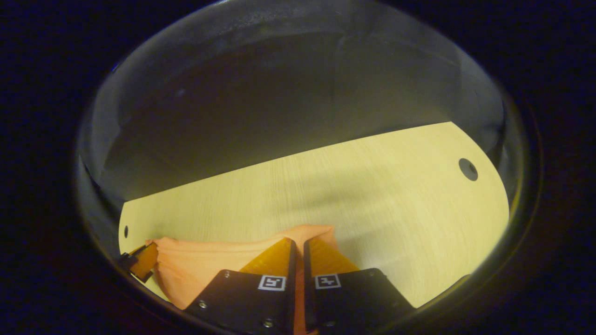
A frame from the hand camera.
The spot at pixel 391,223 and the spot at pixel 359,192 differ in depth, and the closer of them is the spot at pixel 391,223.
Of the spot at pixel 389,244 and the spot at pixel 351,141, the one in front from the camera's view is the spot at pixel 389,244.
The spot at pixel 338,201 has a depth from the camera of 18.9 cm.
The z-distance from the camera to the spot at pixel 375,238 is 14.0 cm.
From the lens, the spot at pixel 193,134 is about 17.7 cm away.
